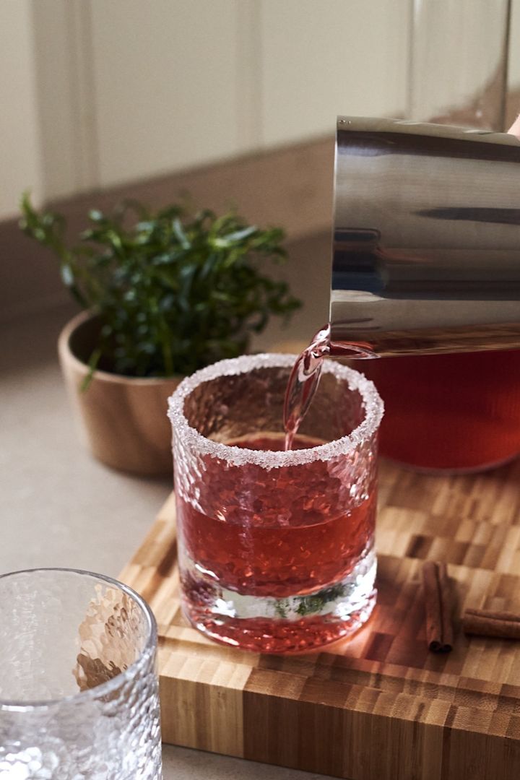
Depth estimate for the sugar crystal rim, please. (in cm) 65.0 cm
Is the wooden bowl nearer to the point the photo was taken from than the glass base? No
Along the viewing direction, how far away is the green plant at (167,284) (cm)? 87.2 cm
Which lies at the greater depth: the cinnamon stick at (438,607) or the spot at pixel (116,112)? The spot at pixel (116,112)
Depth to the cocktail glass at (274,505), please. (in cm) 66.0 cm
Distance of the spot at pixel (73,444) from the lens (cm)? 92.9 cm
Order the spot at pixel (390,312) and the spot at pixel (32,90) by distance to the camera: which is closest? The spot at pixel (390,312)
